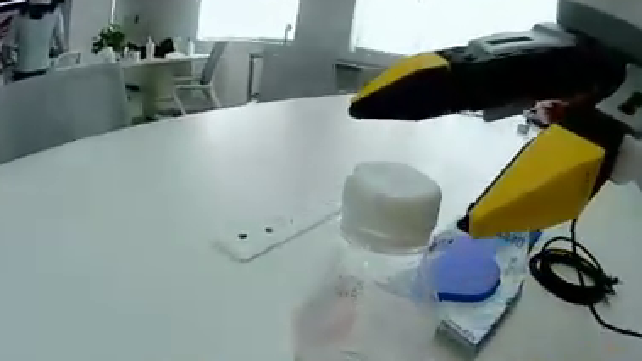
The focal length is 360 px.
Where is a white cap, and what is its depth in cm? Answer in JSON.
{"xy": [388, 200], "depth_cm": 10.5}
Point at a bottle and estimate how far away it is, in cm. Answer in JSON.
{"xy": [366, 324], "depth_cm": 11.9}
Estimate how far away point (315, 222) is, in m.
0.439
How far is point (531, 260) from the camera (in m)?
0.425
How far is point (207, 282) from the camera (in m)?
0.307
